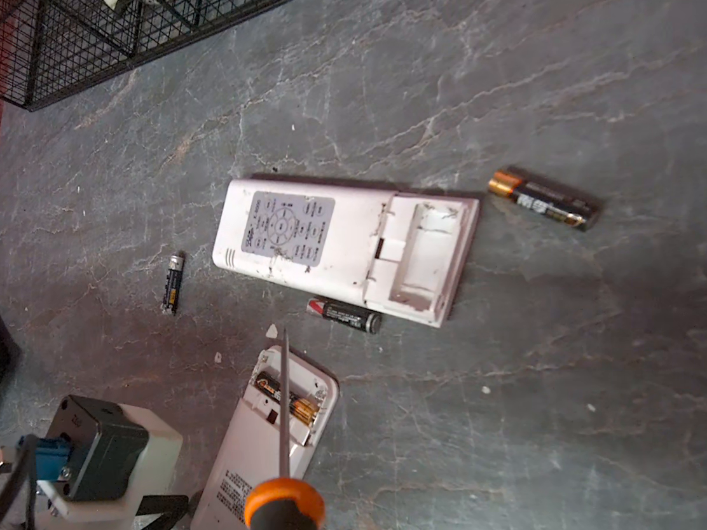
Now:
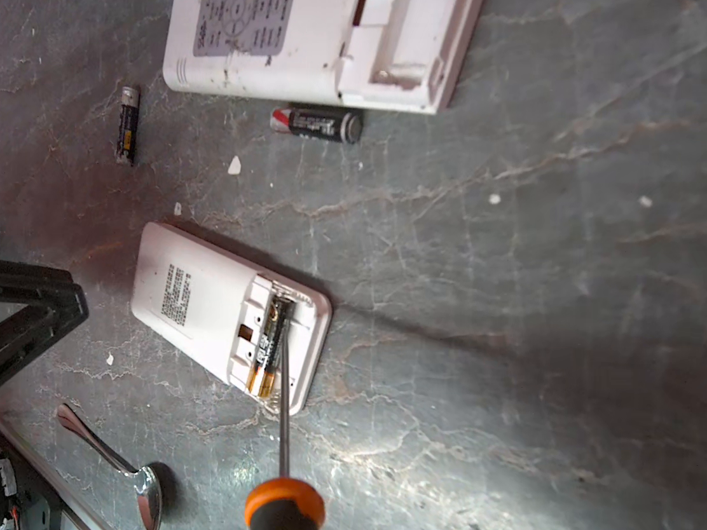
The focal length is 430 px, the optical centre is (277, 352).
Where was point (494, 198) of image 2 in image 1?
[485, 389]
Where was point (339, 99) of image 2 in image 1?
[364, 304]
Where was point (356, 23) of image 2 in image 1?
[377, 257]
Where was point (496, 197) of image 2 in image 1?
[487, 389]
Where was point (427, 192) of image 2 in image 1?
[434, 377]
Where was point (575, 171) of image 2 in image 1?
[541, 379]
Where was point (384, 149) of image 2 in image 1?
[399, 340]
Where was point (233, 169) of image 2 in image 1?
[270, 334]
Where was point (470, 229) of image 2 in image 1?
[469, 409]
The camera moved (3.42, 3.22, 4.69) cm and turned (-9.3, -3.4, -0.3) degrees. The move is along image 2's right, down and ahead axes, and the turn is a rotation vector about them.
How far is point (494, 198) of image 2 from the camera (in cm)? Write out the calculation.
Same point in image 1: (485, 389)
Lens distortion: small, but non-square pixels can throw off triangulation
Depth ≈ 14.0 cm
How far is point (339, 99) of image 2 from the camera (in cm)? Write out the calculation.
Same point in image 1: (364, 304)
Lens distortion: small, but non-square pixels can throw off triangulation
Depth ≈ 16.3 cm
